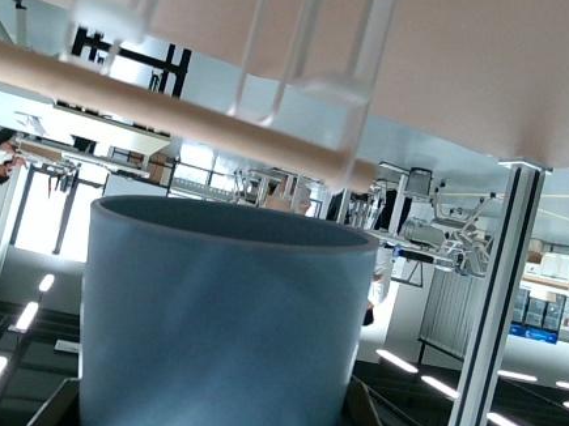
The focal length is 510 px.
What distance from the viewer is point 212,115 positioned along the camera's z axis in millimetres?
187

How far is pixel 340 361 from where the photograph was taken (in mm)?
132

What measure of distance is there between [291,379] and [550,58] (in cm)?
42.0

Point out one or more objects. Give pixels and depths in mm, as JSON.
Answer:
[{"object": "cup", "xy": [216, 356], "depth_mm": 113}, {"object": "dowel", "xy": [85, 86], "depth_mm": 169}]

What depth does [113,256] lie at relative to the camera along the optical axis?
0.118 metres

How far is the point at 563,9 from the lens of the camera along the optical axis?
36.0 centimetres

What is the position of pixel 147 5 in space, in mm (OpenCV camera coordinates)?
(-143, -216, 514)

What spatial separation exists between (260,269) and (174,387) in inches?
1.36

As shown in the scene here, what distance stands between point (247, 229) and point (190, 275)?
0.076 m

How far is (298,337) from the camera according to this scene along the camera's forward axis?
0.118 meters

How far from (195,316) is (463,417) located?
0.810 m

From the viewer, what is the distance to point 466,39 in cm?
44.1

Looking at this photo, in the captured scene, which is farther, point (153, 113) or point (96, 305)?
point (153, 113)

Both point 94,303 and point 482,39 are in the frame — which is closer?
point 94,303

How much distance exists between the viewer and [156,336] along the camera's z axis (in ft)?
0.373

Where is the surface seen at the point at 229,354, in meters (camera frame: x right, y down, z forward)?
(-0.012, 0.032, 0.113)

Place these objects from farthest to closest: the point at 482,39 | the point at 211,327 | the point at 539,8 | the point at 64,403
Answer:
1. the point at 482,39
2. the point at 539,8
3. the point at 64,403
4. the point at 211,327

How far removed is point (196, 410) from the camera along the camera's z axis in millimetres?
116
